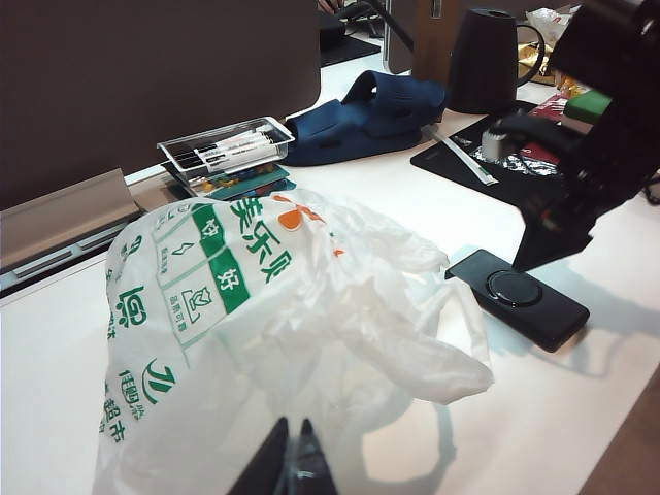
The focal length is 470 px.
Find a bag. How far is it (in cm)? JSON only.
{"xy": [292, 304], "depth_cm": 26.9}
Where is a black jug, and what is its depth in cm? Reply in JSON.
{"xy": [485, 81], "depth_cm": 89.6}
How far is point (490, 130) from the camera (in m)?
0.433
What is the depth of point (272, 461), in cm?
8.2
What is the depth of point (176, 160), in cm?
65.1
